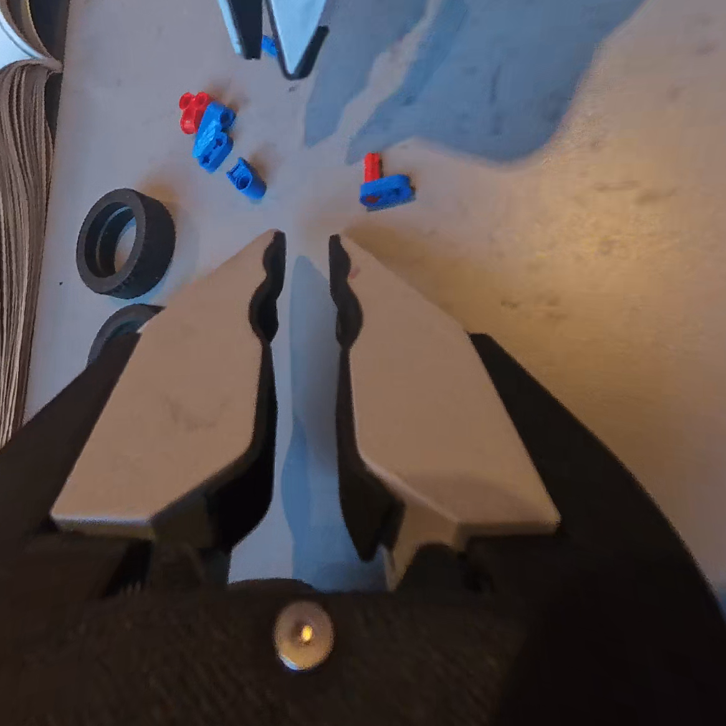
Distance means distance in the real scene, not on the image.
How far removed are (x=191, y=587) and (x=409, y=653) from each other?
0.02 metres

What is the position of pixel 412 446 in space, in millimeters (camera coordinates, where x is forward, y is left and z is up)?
(78, -7, -11)

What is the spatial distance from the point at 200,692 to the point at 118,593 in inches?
0.68

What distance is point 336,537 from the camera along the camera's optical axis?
146 millimetres

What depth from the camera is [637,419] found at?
11.7 cm

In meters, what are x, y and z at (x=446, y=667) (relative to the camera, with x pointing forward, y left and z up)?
(0.054, -0.007, -0.028)

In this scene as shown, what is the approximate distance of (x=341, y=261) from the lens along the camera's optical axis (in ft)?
0.39

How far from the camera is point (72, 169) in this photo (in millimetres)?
218

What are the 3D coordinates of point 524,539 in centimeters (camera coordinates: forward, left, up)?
(6.9, -1.9, -2.1)

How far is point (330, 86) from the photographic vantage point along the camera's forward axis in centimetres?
15.7

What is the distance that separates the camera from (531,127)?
129 mm

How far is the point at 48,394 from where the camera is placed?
8.25 inches

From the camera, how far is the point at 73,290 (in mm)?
208

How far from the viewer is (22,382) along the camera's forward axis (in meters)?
0.22
